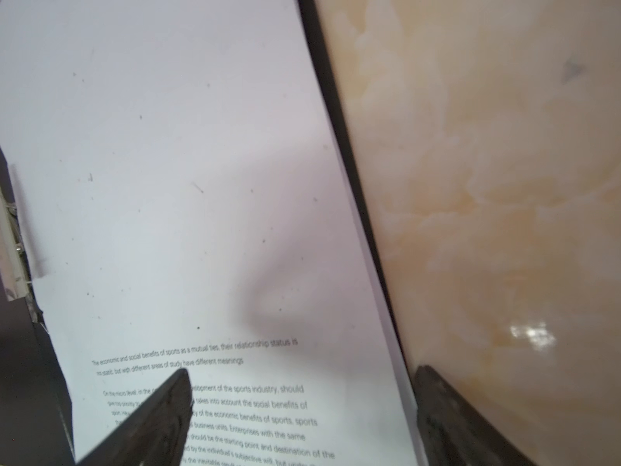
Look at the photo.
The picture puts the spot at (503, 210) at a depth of 8 centimetres.
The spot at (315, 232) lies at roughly 10 centimetres from the camera.
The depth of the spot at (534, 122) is 8 centimetres.
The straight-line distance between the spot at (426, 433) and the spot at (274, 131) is 11 centimetres.
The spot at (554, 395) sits 8 centimetres from the camera.
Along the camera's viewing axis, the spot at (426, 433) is 9 centimetres out.
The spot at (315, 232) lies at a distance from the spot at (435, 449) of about 8 centimetres.
